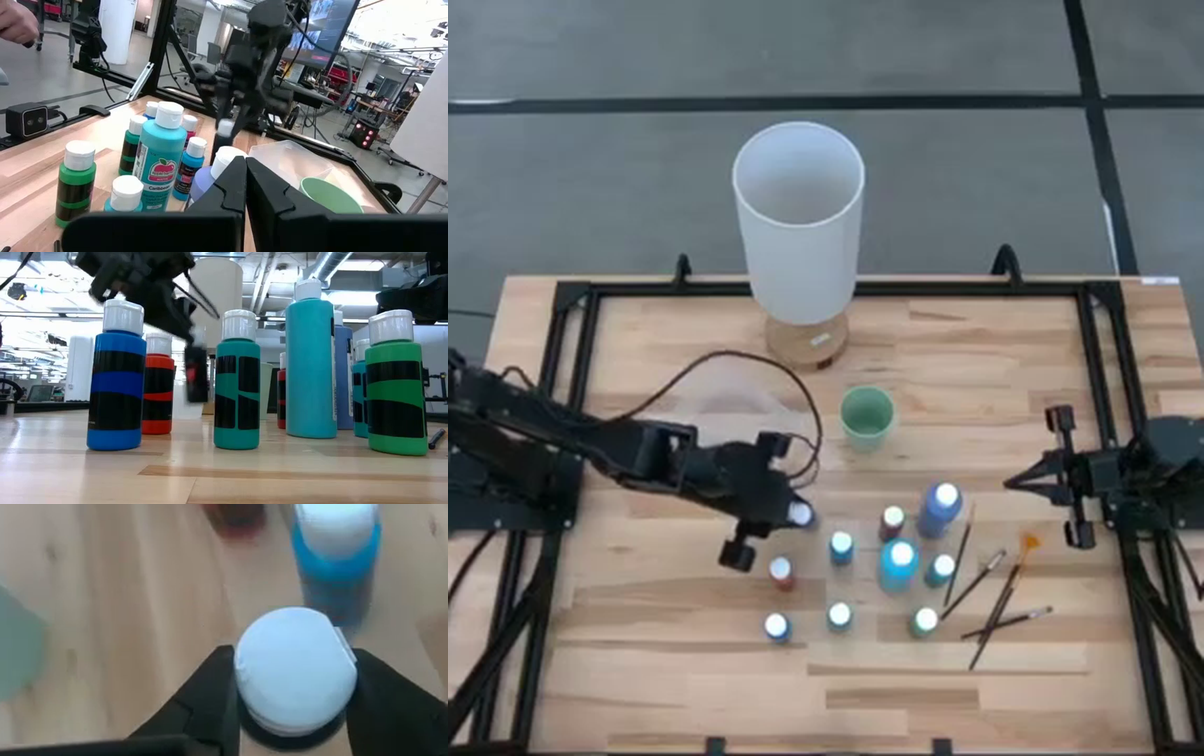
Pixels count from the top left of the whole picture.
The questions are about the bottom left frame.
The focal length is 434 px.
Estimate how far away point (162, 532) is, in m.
0.27
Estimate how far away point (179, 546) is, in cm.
26.1
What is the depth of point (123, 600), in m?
0.25
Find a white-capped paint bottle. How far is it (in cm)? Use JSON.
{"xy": [295, 673], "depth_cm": 9.0}
